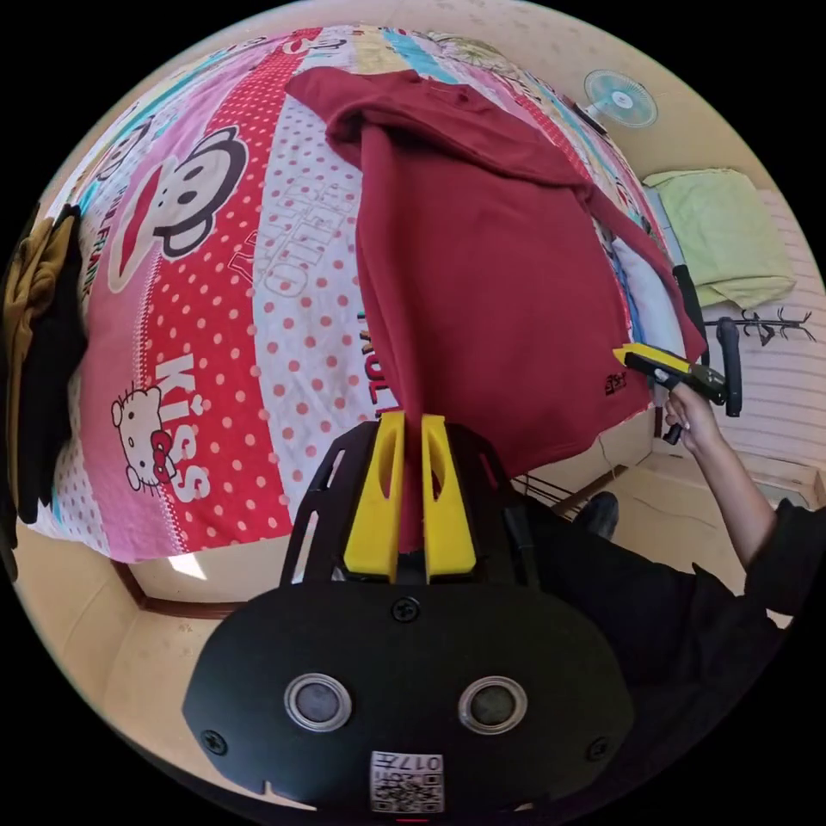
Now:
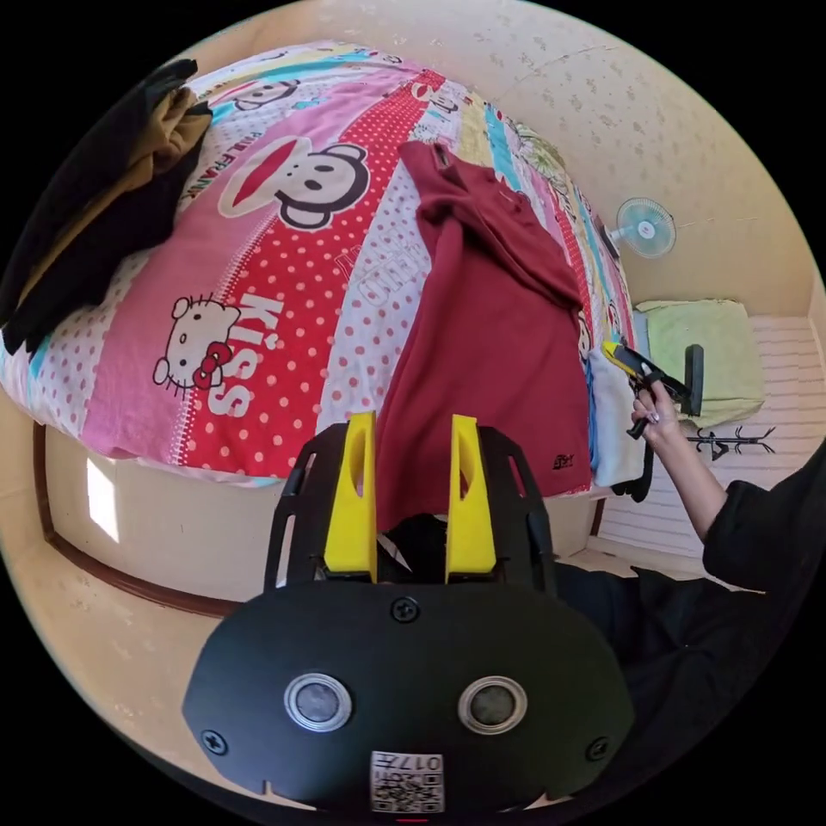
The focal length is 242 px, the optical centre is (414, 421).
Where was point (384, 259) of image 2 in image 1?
[290, 229]
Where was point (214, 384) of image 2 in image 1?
[171, 474]
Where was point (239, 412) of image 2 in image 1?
[204, 491]
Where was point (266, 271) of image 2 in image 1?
[165, 327]
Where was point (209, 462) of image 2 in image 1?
[205, 544]
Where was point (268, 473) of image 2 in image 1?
[256, 538]
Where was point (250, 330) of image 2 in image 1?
[175, 403]
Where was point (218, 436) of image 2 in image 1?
[199, 521]
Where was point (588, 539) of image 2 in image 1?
[653, 442]
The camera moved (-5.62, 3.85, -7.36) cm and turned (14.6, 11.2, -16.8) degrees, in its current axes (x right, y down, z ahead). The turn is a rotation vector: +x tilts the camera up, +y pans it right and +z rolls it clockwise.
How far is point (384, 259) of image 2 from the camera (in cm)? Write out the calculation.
In image 1: (290, 229)
Lens distortion: too large to triangulate
Depth ≈ 24.9 cm
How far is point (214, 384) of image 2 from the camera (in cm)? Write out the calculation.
In image 1: (171, 474)
Lens distortion: too large to triangulate
Depth ≈ 15.6 cm
